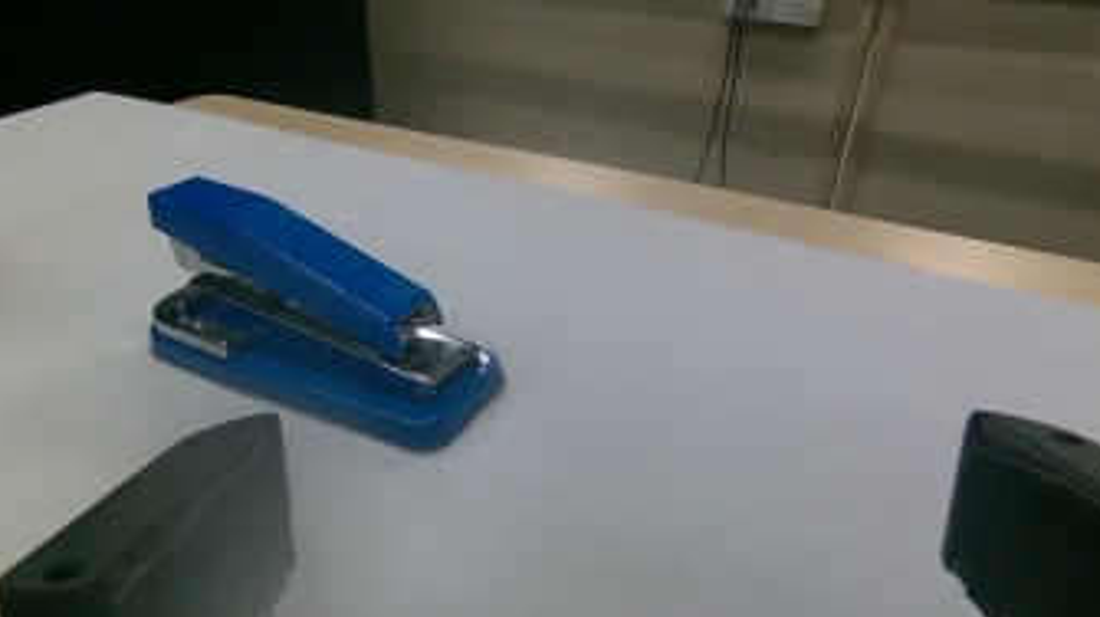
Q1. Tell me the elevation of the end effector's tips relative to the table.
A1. Roughly 0.080 m.

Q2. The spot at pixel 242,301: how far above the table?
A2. Roughly 0.025 m.

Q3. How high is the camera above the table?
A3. Roughly 0.154 m.

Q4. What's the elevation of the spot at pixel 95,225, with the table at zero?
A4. Roughly 0.000 m.

